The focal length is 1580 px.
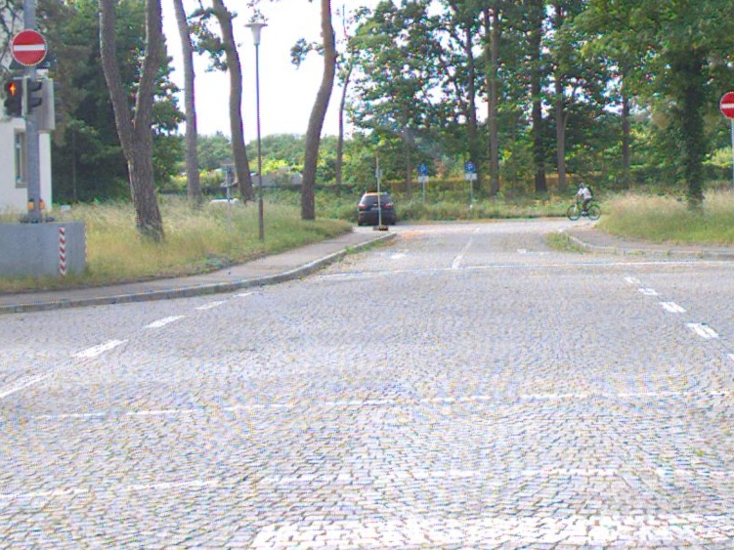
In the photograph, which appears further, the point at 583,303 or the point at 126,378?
the point at 583,303

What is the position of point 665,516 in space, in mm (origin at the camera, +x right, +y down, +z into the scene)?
(1388, 1075, 7315)

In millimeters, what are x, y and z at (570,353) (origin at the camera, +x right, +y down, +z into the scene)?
(1828, 677, 14186)

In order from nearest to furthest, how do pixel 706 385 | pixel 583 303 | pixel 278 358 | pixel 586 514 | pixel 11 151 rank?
pixel 586 514 → pixel 706 385 → pixel 278 358 → pixel 583 303 → pixel 11 151

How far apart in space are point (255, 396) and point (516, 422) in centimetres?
269

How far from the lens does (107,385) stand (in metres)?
13.5

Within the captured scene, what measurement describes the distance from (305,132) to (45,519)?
163 feet

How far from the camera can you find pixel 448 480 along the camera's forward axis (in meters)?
8.30

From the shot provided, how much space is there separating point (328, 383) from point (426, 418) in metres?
2.19

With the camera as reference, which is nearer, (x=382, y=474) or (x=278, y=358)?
(x=382, y=474)

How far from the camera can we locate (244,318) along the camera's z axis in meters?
19.7

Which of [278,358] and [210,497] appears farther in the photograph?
[278,358]

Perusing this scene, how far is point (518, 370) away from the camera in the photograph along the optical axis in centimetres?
1297

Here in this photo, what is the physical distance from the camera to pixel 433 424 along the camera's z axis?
10.2 m

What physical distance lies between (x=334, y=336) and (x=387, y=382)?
164 inches

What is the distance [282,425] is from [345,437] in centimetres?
105

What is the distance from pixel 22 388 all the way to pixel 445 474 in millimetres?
6135

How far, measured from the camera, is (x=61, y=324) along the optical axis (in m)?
20.9

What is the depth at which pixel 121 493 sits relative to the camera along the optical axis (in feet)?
27.9

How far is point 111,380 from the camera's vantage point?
13993 millimetres

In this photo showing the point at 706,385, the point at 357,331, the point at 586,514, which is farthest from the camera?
the point at 357,331

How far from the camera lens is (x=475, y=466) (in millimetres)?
8751

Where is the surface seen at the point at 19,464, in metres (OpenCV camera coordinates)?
(-2.08, 1.08, 9.89)
